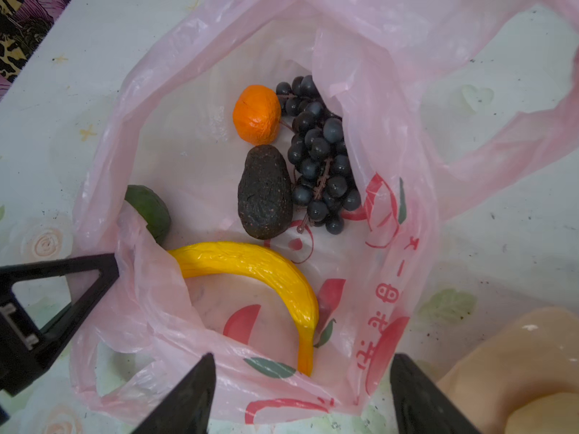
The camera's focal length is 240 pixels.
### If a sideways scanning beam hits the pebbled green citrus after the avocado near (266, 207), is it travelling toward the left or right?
Left.

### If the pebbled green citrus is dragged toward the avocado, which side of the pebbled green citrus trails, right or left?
Left.

